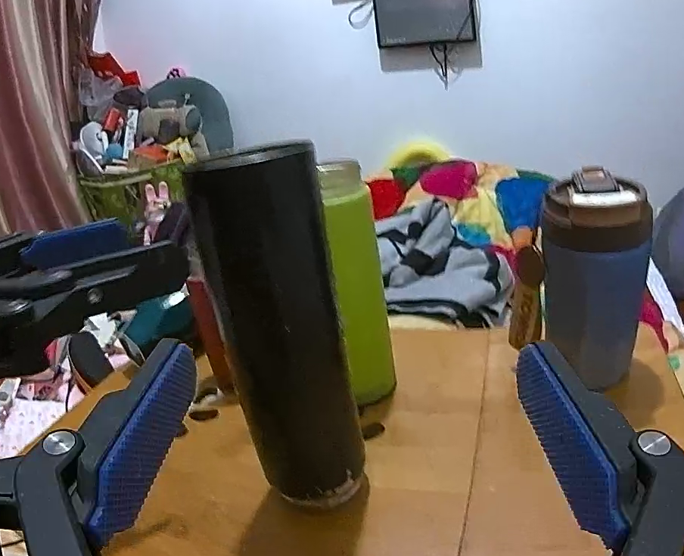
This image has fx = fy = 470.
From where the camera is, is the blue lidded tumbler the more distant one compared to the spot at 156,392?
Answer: Yes.
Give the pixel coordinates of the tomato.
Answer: There isn't a tomato in this view.
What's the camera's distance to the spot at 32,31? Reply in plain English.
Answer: 155.6 cm.
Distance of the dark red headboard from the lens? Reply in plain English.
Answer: I can't answer that: there isn't a dark red headboard in the photo.
